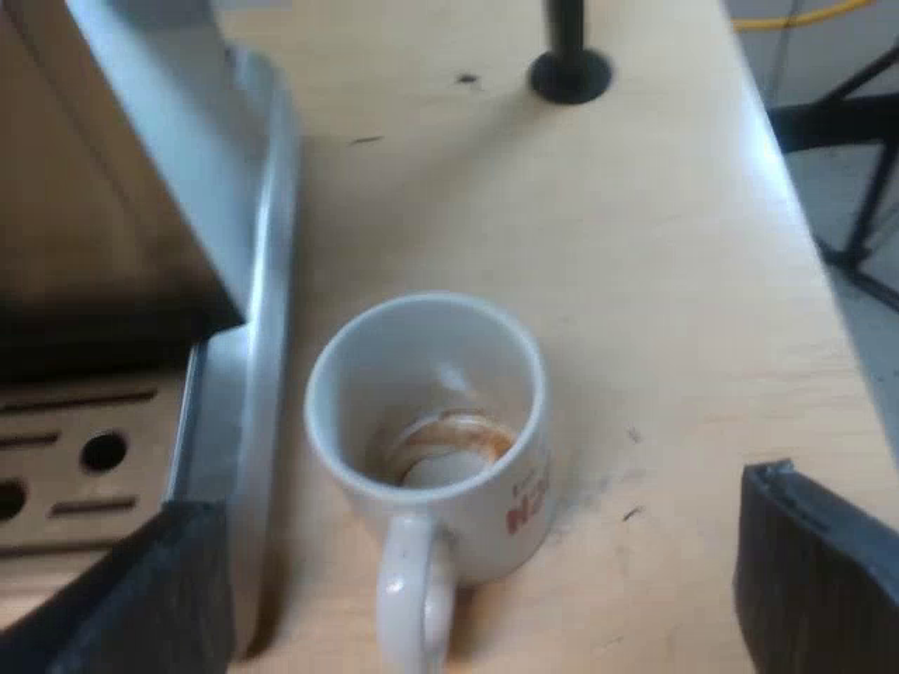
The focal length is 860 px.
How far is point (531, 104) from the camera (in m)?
0.504
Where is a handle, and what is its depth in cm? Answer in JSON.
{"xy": [416, 579], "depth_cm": 26.8}
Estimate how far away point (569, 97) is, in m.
0.503
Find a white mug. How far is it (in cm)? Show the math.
Pixel: (429, 364)
Endpoints: (392, 301), (487, 580)
Size in pixels = √((487 - 392)² + (580 - 301)²) = 295 px
Actual size ≈ 11.8 cm
Depth = focal length × actual size / size in pixels = 860 × 11.8 / 295 = 34.4 cm
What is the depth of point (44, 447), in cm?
34.1
